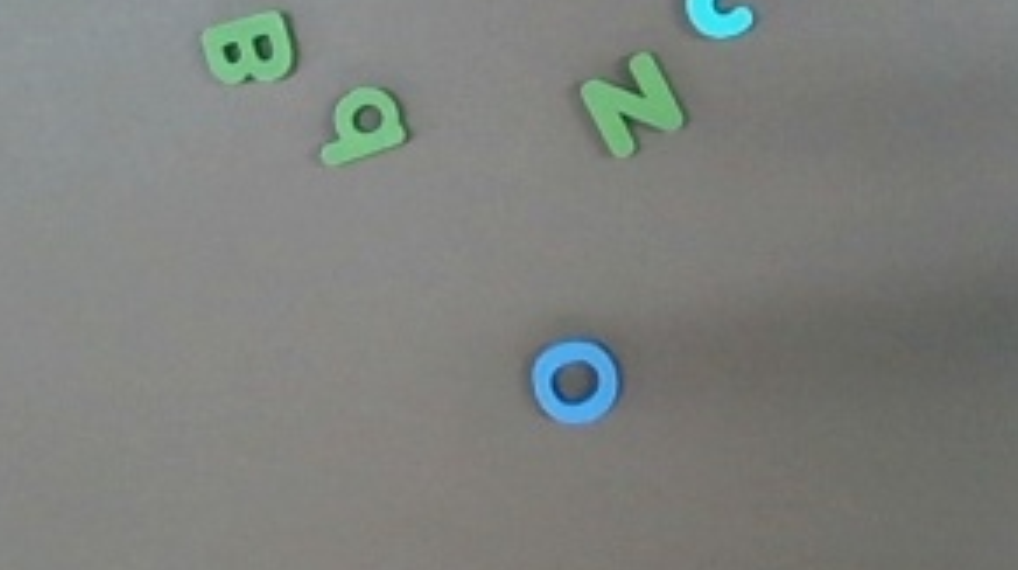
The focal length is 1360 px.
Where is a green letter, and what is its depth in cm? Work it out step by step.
Position in the image: (250, 47)
Edges: (206, 62), (291, 41)
Span in the image = sqrt((291 - 206)**2 + (62 - 41)**2) = 88 px
Real span ~ 3.3 cm
Depth = focal length * real span / span in the image = 1360 * 3.3 / 88 = 51.0 cm
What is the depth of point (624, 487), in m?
0.537
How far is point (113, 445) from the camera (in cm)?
53.9
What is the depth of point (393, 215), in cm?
52.1
